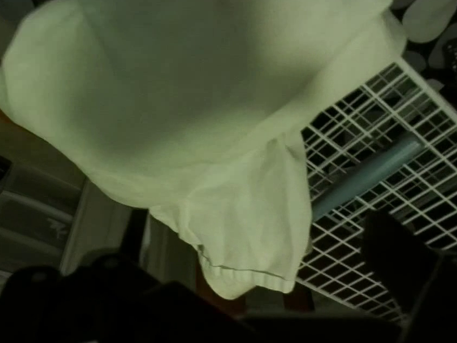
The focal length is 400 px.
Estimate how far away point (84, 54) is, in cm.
31.5
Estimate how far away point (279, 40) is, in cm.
27.5
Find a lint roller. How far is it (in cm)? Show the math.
Pixel: (366, 176)
Opposite edges: (312, 212), (416, 140)
Size in pixels = √((416 - 312)² + (212 - 140)²) = 126 px
Physical size ≈ 10.5 cm
Depth = focal length · physical size / size in pixels = 400 · 10.5 / 126 = 33.3 cm
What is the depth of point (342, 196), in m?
0.355
